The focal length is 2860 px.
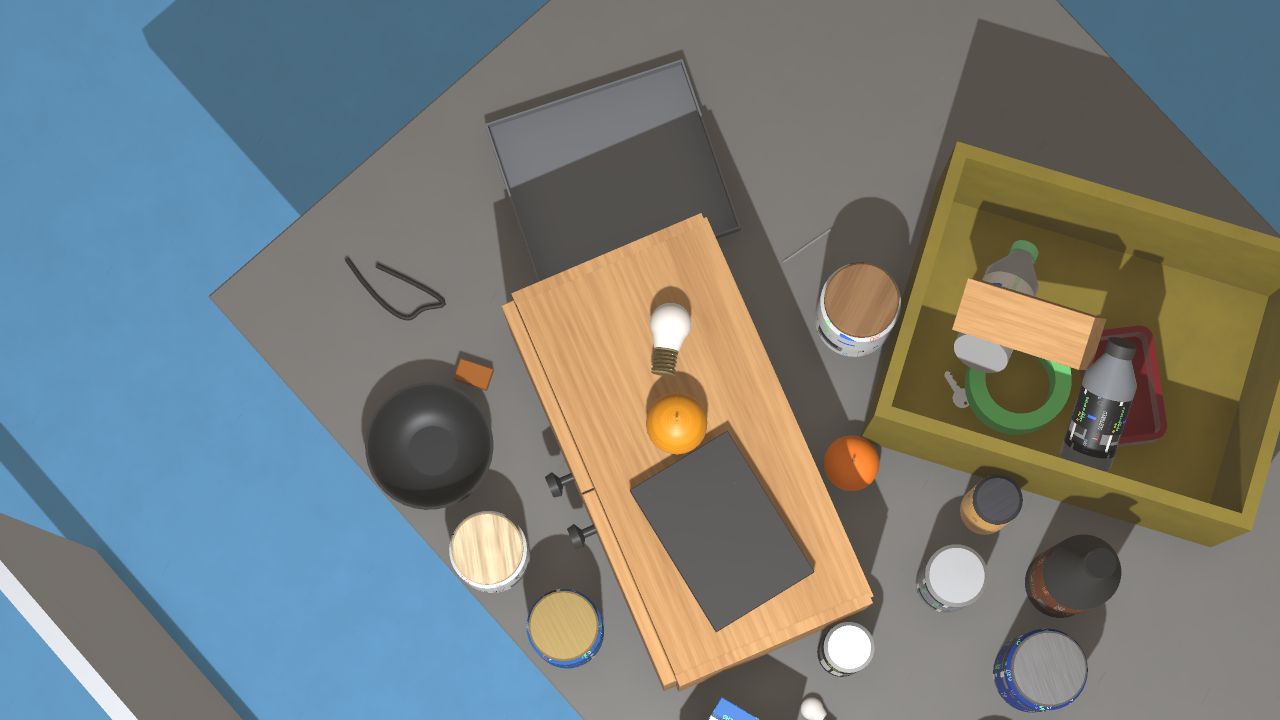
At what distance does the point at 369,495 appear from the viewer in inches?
153.50

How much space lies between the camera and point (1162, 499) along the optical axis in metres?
2.919

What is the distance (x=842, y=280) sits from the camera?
3040 millimetres

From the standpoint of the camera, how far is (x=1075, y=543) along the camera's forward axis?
292.7 cm

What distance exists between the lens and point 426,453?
3148mm

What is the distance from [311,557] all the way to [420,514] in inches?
30.66

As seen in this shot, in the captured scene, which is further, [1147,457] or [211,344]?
[211,344]

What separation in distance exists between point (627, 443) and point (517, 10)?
1.203 m

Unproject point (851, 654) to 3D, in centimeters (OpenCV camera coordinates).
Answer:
(22.0, 30.7, 298.4)

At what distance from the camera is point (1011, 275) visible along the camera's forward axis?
3.083m

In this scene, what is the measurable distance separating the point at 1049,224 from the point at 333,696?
1.270 m

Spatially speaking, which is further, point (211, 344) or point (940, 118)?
point (211, 344)

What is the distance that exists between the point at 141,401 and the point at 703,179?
1.079 metres

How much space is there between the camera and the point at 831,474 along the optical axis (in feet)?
10.183

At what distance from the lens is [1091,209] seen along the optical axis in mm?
3024

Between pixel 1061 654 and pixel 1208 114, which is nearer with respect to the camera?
pixel 1061 654

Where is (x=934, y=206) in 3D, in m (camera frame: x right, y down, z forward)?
(0.313, -0.163, 3.046)

